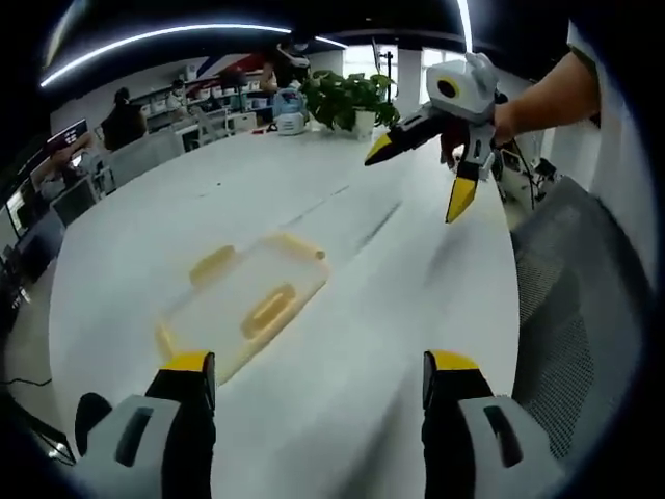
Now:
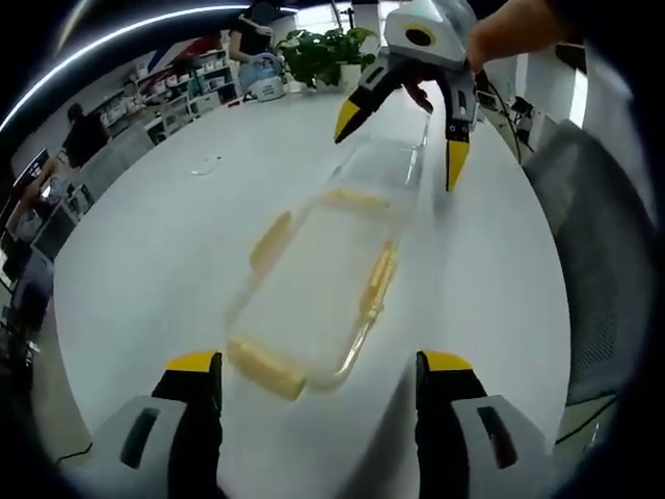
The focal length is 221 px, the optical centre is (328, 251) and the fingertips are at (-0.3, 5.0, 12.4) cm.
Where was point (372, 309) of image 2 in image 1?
[260, 335]
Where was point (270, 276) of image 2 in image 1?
[206, 292]
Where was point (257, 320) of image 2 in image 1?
[183, 324]
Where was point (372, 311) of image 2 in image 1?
[261, 337]
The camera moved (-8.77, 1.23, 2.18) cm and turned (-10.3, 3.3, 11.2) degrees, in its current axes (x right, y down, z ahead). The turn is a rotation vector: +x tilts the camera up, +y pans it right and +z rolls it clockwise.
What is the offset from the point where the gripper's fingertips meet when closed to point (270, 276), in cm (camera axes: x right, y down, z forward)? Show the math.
In image 1: (206, 292)
Lens distortion: too large to triangulate
Estimated depth: about 19.1 cm
Right of the camera = (x - centre x) * depth / focal length = (270 - 328) * 19.1 / 221 = -5.0 cm
Down from the camera = (y - centre y) * depth / focal length = (276 - 251) * 19.1 / 221 = 2.2 cm
From the fingertips = (right, down, depth) - fingertips = (-5.0, 2.2, 19.1) - (-0.3, 5.0, 12.4) = (-4.7, -2.8, 6.7) cm
Between the fingers? no
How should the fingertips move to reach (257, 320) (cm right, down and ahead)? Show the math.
In image 1: (183, 324)
Lens distortion: too large to triangulate
Estimated depth: about 16.5 cm
Right of the camera: about -5.7 cm
Down from the camera: about 5.6 cm
From the fingertips = (right, down, depth) - fingertips = (-5.7, 5.6, 16.5) - (-0.3, 5.0, 12.4) = (-5.4, 0.6, 4.1) cm
Between the fingers? no
